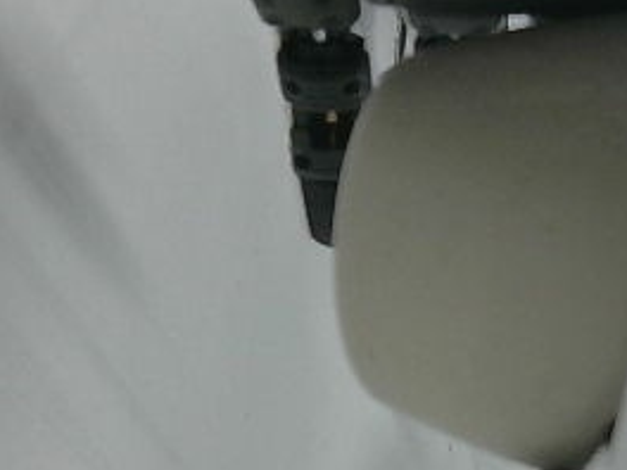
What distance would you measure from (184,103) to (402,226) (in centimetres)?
31.4

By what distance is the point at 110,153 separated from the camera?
37.3 centimetres

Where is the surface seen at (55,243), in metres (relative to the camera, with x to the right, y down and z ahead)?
(-0.078, 0.003, 0.349)

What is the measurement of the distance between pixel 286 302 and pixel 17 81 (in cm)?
20.5

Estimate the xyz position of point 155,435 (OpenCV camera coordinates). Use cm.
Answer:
(-5.7, 7.3, 40.7)

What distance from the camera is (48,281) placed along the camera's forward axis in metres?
0.347

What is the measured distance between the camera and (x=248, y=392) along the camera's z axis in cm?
47.5

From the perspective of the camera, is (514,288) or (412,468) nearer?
(514,288)

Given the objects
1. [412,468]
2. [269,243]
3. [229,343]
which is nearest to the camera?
[229,343]

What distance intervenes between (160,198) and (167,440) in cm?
9.0

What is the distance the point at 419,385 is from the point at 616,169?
3.2 cm

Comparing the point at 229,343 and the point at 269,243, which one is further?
the point at 269,243

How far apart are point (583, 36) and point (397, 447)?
56.9 cm

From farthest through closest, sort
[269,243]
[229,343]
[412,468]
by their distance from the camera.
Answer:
[412,468] > [269,243] > [229,343]

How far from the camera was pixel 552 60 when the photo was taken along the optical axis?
0.348 ft

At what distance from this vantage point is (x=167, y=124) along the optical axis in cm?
40.6

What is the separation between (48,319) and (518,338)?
0.861 feet

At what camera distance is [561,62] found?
105mm

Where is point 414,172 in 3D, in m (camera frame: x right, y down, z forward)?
(0.010, -0.006, 0.110)

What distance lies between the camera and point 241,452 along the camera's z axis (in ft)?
1.540

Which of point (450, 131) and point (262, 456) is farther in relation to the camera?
point (262, 456)

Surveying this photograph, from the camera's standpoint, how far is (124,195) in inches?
15.02

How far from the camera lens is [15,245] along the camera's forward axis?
33.1 centimetres
